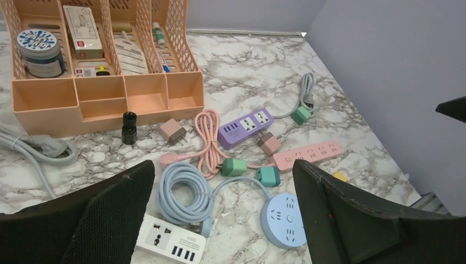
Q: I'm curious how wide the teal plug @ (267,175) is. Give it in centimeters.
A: Probably around 5.2 centimeters.
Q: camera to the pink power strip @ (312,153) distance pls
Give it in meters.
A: The pink power strip @ (312,153) sits about 0.610 meters away.
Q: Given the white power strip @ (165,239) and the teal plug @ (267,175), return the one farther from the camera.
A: The farther one is the teal plug.
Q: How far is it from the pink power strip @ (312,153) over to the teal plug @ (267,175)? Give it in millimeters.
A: My estimate is 156 millimeters.
